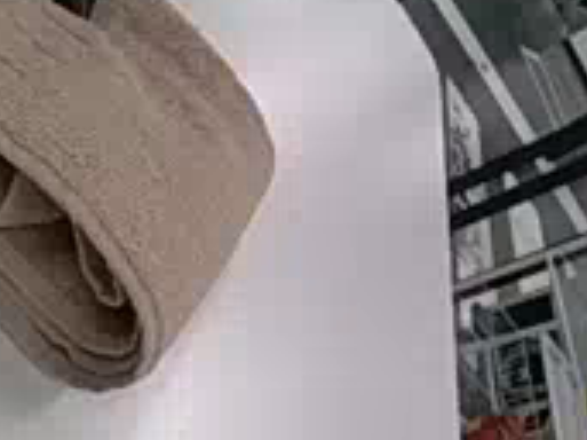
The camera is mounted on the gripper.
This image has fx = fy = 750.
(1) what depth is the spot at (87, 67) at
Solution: roughly 28.3 centimetres
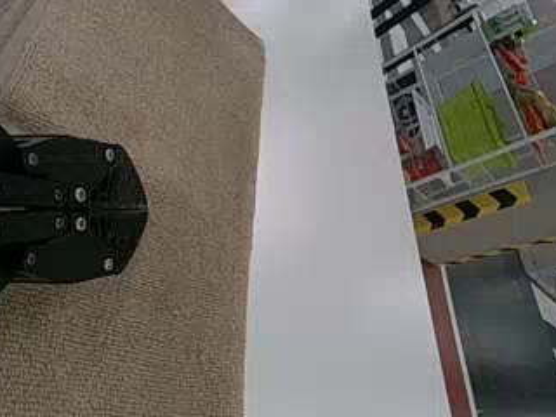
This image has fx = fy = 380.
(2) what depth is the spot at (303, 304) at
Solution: roughly 30.5 centimetres
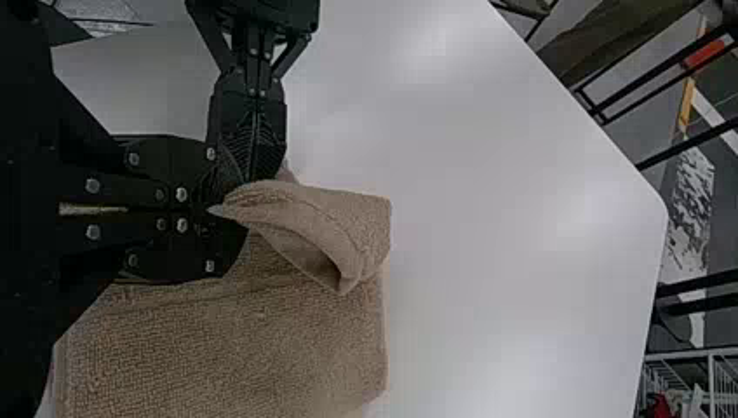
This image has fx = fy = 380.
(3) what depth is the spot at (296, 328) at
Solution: roughly 26.1 centimetres
